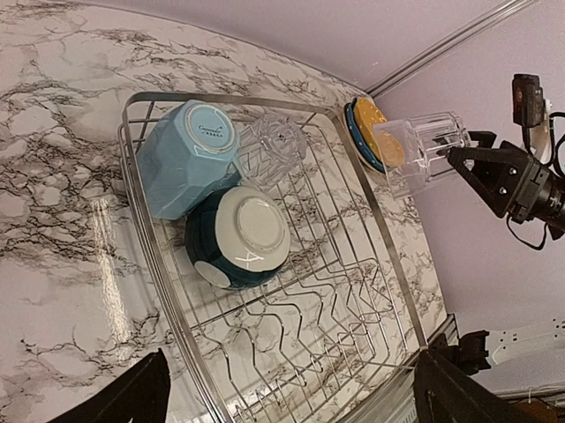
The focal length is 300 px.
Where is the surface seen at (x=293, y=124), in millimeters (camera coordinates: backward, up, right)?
(-340, 109, 6)

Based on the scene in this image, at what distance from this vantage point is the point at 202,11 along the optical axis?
44.8 centimetres

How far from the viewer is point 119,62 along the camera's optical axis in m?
0.34

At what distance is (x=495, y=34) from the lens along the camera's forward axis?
58.2cm

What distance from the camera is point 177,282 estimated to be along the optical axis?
303mm

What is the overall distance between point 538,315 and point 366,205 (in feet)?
1.85

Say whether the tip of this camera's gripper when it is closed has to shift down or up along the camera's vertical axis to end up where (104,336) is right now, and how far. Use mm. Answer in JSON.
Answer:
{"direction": "down", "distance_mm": 61}

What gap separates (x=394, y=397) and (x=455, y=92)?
780 mm

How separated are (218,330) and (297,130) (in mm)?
247

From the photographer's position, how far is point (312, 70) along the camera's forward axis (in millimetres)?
669

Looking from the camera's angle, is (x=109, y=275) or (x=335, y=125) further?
(x=335, y=125)

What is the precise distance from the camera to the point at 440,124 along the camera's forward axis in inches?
10.50

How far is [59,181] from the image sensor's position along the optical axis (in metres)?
0.25

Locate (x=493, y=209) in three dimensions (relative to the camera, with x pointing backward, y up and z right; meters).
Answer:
(-0.256, 0.008, 0.211)

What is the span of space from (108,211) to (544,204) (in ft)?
1.54

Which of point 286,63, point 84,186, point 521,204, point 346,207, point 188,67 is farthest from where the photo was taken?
point 286,63

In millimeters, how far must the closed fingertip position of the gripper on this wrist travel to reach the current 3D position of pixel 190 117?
195

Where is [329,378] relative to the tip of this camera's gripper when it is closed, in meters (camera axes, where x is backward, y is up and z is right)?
(-0.293, -0.181, 0.059)

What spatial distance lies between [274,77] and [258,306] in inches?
17.17

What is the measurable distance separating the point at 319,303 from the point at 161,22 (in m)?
0.54

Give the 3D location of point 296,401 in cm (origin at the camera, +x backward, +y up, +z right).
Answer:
(-33.8, -24.1, 1.0)

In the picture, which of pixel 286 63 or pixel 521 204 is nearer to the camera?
pixel 521 204

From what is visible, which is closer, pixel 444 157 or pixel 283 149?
pixel 444 157

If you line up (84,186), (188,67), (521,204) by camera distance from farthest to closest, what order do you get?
(188,67) > (84,186) > (521,204)

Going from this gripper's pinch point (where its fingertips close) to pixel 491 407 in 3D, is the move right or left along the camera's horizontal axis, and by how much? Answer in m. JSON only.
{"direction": "right", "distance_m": 0.049}

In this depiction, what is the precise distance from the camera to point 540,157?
0.23 metres

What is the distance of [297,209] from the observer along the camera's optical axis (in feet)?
1.52
